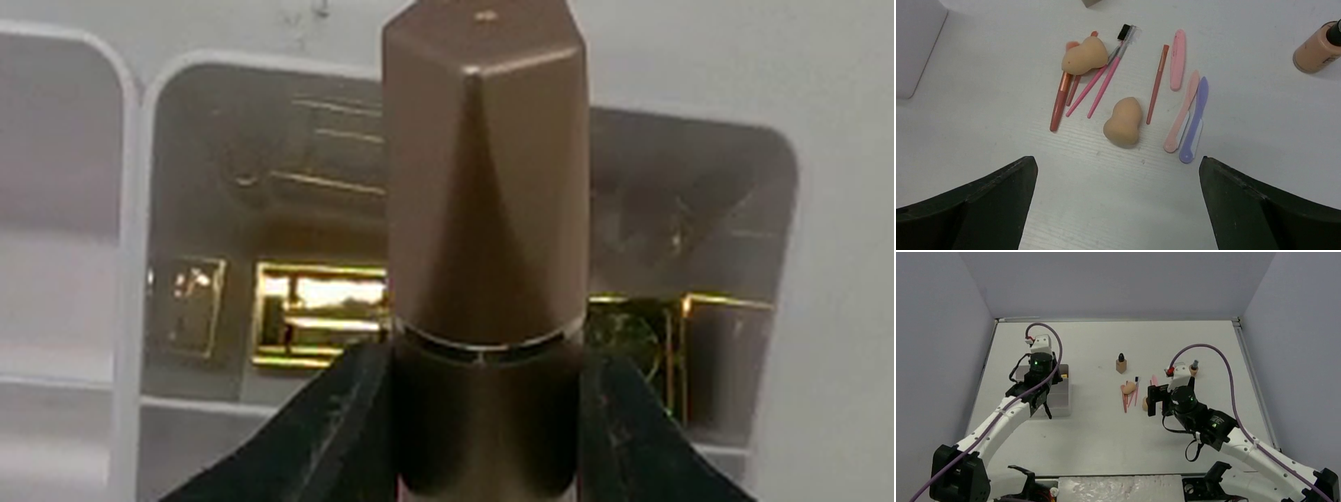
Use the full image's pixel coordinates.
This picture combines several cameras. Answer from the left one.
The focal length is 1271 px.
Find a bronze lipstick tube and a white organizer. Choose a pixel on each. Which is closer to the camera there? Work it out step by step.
Bronze lipstick tube: pixel (480, 176), depth ≈ 11.8 cm
White organizer: pixel (131, 143), depth ≈ 17.4 cm
Compare the depths: 11.8 < 17.4
Closer: bronze lipstick tube
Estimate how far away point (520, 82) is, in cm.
11.5
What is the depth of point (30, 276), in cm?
29.4
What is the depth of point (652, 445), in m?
0.111
